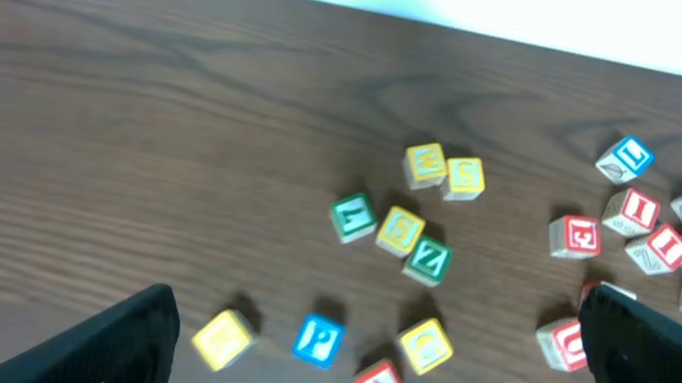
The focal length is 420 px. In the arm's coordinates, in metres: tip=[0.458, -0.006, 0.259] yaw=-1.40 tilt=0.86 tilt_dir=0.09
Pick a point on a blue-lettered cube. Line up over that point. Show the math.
Blue-lettered cube: at (316, 346)
Where the gripper would land: (346, 327)
Offset right in the image ≈ -0.022 m
Offset up in the image ≈ -0.014 m
Image right, in the arm's axes = (cos(yaw), sin(yaw)) = (cos(-1.40), sin(-1.40)) = (0.170, -0.985)
Image up, in the arm's axes = (-sin(yaw), cos(yaw)) = (0.985, 0.170)
Move = offset right × image right + offset up × image up = -0.022 × (0.170, -0.985) + (-0.014) × (0.985, 0.170) = (-0.018, 0.019) m
Goal = tip + move = (0.458, -0.006) + (-0.018, 0.019) = (0.440, 0.013) m
Length of the move = √((-0.018)² + 0.019²) = 0.026 m
Lined up before the move (within 0.02 m)? 0.026 ≥ 0.02, so no
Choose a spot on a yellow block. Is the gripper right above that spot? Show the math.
Yellow block: at (223, 339)
Where the gripper would land: (346, 327)
Offset right in the image ≈ -0.089 m
Offset up in the image ≈ -0.009 m
Image right, in the arm's axes = (cos(yaw), sin(yaw)) = (cos(-1.40), sin(-1.40)) = (0.170, -0.985)
Image up, in the arm's axes = (-sin(yaw), cos(yaw)) = (0.985, 0.170)
Move = offset right × image right + offset up × image up = -0.089 × (0.170, -0.985) + (-0.009) × (0.985, 0.170) = (-0.024, 0.086) m
Goal = tip + move = (0.458, -0.006) + (-0.024, 0.086) = (0.434, 0.080) m
Length of the move = √((-0.024)² + 0.086²) = 0.089 m
Lined up (within 0.02 m)? 0.089 ≥ 0.02, so no
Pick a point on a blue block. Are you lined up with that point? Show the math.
Blue block: at (631, 152)
Where the gripper would land: (346, 327)
Offset right in the image ≈ 0.255 m
Offset up in the image ≈ 0.151 m
Image right, in the arm's axes = (cos(yaw), sin(yaw)) = (cos(-1.40), sin(-1.40)) = (0.170, -0.985)
Image up, in the arm's axes = (-sin(yaw), cos(yaw)) = (0.985, 0.170)
Move = offset right × image right + offset up × image up = 0.255 × (0.170, -0.985) + 0.151 × (0.985, 0.170) = (0.192, -0.226) m
Goal = tip + move = (0.458, -0.006) + (0.192, -0.226) = (0.650, -0.232) m
Length of the move = √(0.192² + (-0.226)²) = 0.297 m
Lined up (within 0.02 m)? 0.297 ≥ 0.02, so no
